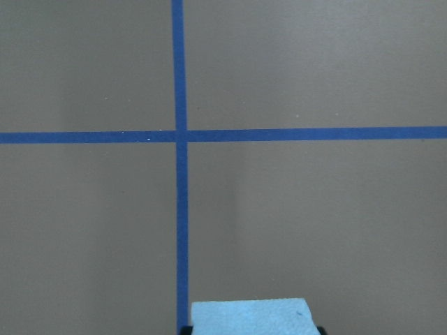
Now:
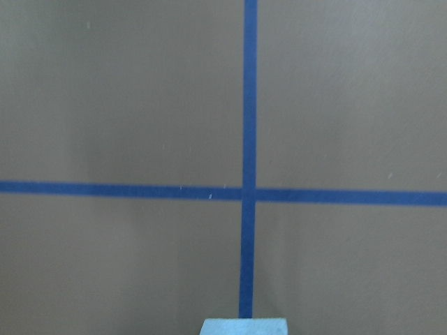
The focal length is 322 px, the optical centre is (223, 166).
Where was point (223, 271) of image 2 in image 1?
[161, 202]
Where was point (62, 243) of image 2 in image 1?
[20, 186]
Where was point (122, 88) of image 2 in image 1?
[67, 46]
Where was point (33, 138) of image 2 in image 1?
out of view
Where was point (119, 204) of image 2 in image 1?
[69, 149]
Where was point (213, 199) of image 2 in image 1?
[151, 141]
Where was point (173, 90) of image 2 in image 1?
[113, 47]
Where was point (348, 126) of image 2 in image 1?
[263, 75]
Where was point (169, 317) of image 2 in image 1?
[117, 244]
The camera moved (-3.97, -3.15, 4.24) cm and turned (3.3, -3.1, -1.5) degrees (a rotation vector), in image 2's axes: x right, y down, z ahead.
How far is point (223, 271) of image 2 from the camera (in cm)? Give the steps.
Same point in image 1: (161, 202)
Lens distortion: small
Corrected for the turn = (161, 202) rotated by (-3.3, 3.1, 1.5) degrees = (177, 219)
Shift in y = 219 - 271 = -52 px
Pixels from centre = 219 - 166 = 53 px
Depth = (focal length * move down - pixels from centre * move ahead) / shift = (322 * (-3.15) - 53 * 4.24) / (-52) = (-1014.3 - 224.72) / (-52) = -1239.02 / (-52) = 23.8 cm
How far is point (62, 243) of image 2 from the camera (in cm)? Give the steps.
Same point in image 1: (20, 186)
Lens distortion: small
Corrected for the turn = (20, 186) rotated by (-3.3, 3.1, 1.5) degrees = (42, 199)
Shift in y = 199 - 243 = -44 px
Pixels from centre = 199 - 166 = 33 px
Depth = (focal length * move down - pixels from centre * move ahead) / shift = (322 * (-3.15) - 33 * 4.24) / (-44) = (-1014.3 - 139.92) / (-44) = -1154.22 / (-44) = 26.2 cm
